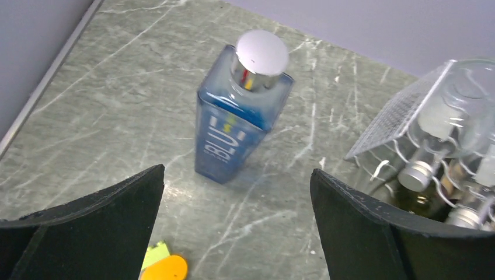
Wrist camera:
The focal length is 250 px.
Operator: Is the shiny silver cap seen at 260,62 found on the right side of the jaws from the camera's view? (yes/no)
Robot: Yes.
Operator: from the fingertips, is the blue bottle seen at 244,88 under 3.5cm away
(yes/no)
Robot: No.
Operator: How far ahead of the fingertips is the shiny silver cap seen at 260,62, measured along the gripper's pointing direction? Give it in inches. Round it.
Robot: Estimated 2in.
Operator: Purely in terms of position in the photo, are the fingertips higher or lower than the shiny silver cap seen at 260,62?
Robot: In the photo, the fingertips appear lower than the shiny silver cap seen at 260,62.
